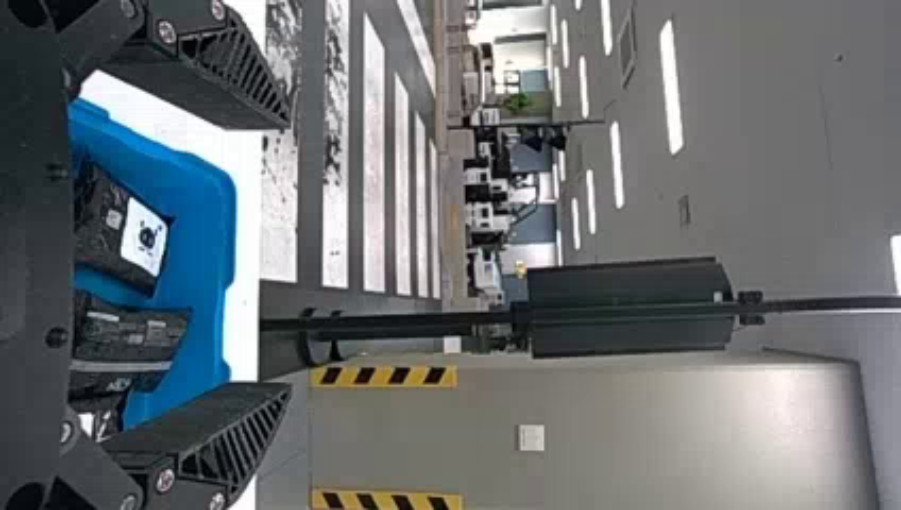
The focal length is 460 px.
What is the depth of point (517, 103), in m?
6.669
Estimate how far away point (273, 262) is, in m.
2.178
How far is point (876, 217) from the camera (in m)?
2.115
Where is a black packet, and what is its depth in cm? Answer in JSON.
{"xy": [120, 228], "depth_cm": 39.1}
